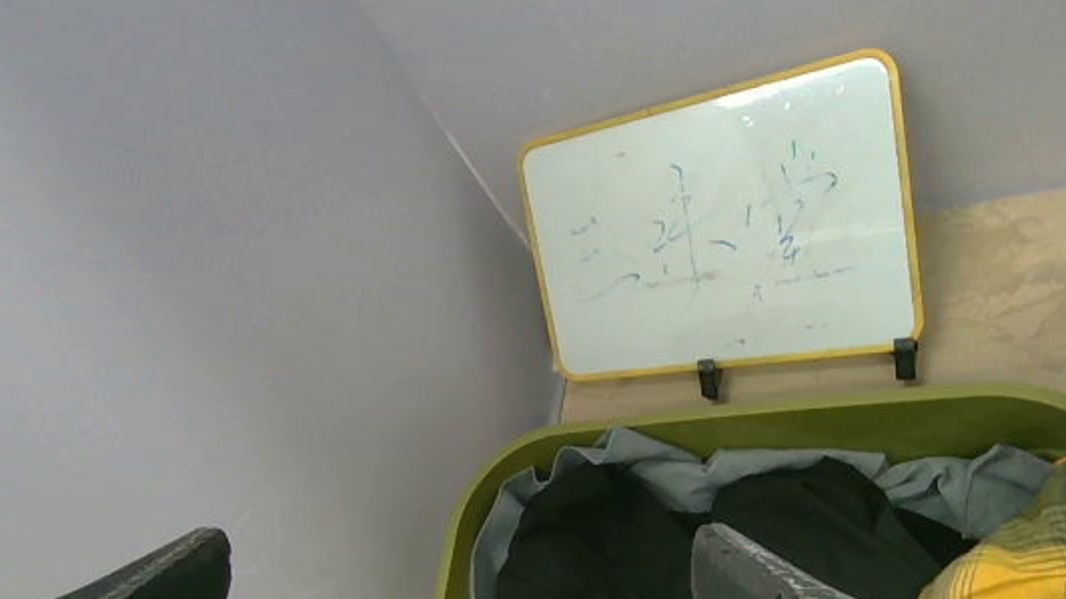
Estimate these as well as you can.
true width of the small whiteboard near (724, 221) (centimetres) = 21
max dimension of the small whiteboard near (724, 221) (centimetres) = 30
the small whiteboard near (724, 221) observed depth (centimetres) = 61
